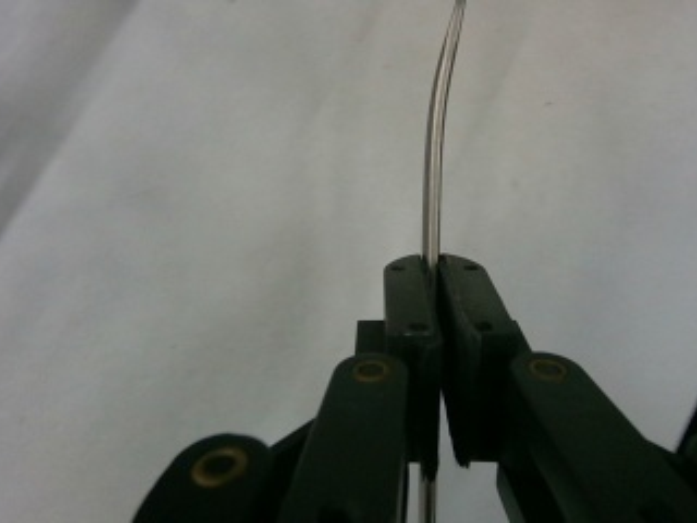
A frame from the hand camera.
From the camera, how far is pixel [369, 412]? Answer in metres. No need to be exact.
Depth: 0.06 metres.
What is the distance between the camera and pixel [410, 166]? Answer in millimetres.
Maybe 152 millimetres.
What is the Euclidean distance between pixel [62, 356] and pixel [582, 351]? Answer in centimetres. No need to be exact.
roughly 16 centimetres
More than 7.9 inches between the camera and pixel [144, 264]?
No
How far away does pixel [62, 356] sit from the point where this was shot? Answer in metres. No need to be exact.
Roughly 0.15 metres.
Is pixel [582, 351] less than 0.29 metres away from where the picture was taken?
Yes
